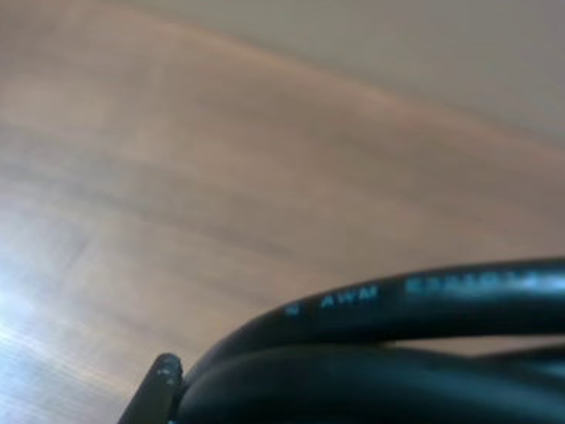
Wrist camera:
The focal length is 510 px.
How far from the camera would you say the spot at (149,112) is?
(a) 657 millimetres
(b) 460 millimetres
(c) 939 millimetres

(b)

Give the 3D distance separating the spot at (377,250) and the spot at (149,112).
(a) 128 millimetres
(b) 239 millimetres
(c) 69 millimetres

(b)

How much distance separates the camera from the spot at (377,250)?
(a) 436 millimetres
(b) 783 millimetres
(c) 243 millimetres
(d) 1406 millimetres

(a)

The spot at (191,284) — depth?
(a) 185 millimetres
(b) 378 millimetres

(b)

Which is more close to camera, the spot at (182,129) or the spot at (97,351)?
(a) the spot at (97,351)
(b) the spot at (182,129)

(a)

